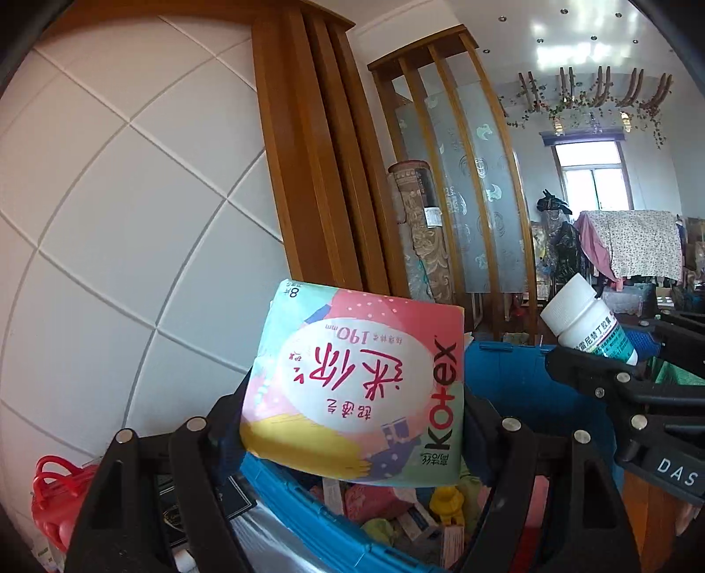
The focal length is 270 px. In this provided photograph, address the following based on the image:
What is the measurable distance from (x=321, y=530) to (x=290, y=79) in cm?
112.2

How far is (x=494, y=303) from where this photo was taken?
4.266 feet

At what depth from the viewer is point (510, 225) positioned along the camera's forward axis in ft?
3.80

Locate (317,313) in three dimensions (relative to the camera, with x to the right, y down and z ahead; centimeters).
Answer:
(-1.2, 0.5, 9.8)

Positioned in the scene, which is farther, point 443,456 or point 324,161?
point 324,161

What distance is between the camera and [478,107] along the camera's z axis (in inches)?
40.34

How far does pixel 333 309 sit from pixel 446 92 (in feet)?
5.12

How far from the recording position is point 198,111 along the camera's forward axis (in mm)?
587

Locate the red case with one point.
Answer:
(57,498)

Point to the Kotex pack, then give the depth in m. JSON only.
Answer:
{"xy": [353, 388], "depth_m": 0.084}

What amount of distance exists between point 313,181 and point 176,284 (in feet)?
1.66

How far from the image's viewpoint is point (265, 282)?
80.6 cm

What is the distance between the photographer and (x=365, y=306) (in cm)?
10.0

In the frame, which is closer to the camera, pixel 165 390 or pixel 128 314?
pixel 128 314

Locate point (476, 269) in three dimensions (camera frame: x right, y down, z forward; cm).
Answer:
(68.5, -16.1, 136.3)

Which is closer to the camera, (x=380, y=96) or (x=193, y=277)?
(x=193, y=277)

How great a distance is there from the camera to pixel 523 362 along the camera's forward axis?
0.38 m

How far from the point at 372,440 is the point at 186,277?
711 millimetres

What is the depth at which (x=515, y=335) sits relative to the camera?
4.379 feet
